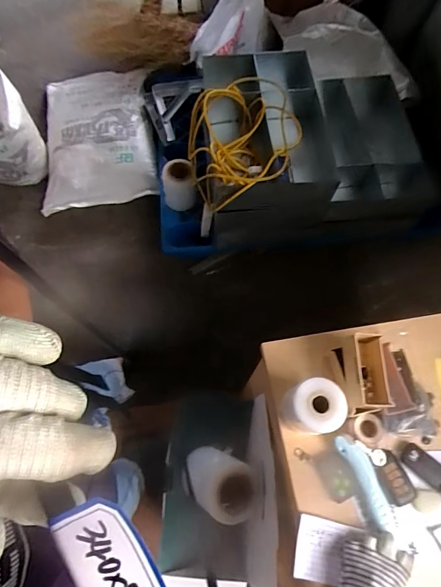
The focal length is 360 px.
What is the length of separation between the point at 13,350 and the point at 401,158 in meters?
1.488

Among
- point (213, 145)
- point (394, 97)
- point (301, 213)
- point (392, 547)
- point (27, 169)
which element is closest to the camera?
point (392, 547)

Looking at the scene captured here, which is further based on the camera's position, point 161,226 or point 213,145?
point 161,226

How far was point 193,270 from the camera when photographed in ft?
4.707

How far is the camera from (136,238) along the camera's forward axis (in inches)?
58.27

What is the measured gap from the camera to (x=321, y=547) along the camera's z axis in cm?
51.0

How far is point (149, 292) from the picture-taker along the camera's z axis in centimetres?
151.3

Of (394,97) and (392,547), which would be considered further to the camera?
(394,97)

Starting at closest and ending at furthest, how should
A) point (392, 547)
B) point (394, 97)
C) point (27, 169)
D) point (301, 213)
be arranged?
point (392, 547), point (301, 213), point (394, 97), point (27, 169)

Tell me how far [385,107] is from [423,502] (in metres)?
1.308

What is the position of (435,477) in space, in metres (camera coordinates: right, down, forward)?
(0.324, 0.277, 0.538)

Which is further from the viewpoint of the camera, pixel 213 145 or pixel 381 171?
pixel 381 171

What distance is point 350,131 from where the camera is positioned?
134.1 centimetres

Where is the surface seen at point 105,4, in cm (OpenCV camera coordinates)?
(-48.7, -123.0, 151.8)

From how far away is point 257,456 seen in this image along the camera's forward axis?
78.3 centimetres

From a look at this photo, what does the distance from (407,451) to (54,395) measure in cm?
59.5

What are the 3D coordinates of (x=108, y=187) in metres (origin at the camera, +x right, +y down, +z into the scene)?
(-0.458, -0.436, 1.467)

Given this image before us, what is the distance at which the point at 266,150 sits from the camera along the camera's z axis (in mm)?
1162

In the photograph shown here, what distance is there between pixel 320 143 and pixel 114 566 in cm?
147.6

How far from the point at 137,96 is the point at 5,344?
1.691m

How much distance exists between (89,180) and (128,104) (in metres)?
0.369

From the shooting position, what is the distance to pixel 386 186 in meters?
1.315

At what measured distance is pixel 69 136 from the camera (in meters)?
1.465
